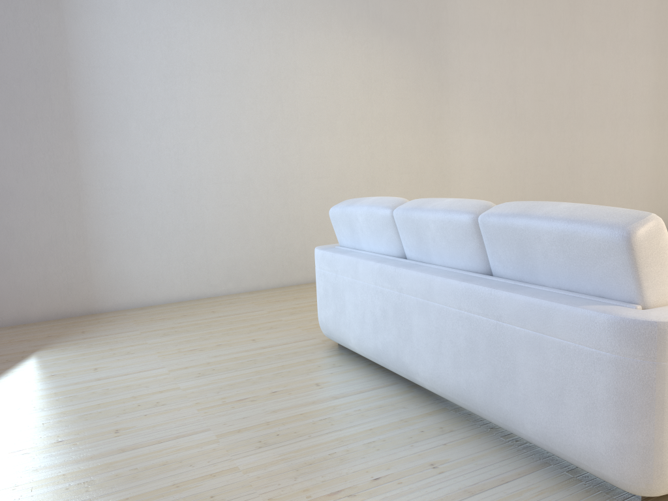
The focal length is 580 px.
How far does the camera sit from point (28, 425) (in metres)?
2.44

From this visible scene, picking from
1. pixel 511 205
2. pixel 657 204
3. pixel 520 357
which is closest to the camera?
pixel 520 357

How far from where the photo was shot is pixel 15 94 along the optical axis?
4062mm

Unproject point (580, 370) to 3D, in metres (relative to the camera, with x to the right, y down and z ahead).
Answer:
(0.72, 0.35, 1.70)

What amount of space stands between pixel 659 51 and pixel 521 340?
6.86 metres

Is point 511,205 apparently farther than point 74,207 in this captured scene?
No

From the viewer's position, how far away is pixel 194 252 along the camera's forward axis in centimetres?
475

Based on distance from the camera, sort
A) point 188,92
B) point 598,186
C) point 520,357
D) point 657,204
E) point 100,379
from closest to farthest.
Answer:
point 520,357
point 100,379
point 188,92
point 598,186
point 657,204

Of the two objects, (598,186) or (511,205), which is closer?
(511,205)

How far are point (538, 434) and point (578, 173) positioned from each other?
5.51 meters

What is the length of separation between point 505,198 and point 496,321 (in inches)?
178

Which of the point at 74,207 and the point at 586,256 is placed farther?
the point at 74,207

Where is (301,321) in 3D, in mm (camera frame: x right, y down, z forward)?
(-224, 480, 3925)

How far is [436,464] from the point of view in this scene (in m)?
1.96

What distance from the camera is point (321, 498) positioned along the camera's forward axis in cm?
179

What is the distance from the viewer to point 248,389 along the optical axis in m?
2.73

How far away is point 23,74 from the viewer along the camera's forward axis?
160 inches

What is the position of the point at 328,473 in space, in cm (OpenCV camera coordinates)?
(-2, 74, 193)

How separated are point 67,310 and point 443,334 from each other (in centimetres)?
321

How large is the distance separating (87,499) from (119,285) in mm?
2857

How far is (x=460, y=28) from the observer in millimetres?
5759

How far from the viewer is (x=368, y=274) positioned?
275 centimetres

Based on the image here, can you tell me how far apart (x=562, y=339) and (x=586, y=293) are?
180 millimetres
